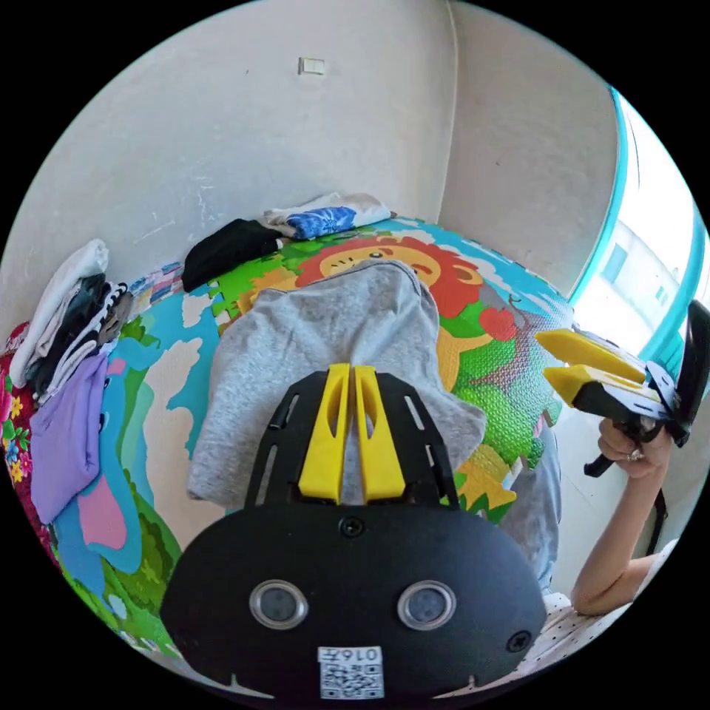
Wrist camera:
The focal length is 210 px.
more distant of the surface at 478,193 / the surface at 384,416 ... The surface at 478,193.
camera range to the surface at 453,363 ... 0.267m.
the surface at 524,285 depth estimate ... 0.453m.
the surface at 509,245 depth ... 1.126m.
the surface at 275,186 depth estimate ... 0.635m.
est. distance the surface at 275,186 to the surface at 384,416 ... 0.992m.
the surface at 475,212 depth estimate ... 1.179m.
